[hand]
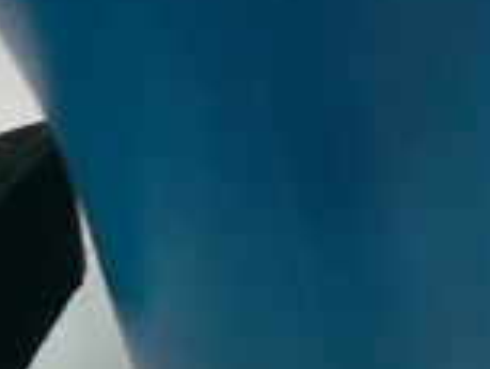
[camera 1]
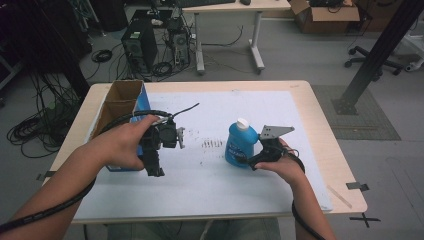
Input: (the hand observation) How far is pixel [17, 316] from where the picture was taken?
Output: 3.3 inches
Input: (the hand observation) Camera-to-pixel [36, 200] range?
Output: 3.4 inches
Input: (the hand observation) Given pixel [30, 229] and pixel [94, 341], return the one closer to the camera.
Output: Pixel [30, 229]
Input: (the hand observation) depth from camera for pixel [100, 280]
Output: 7.1 inches
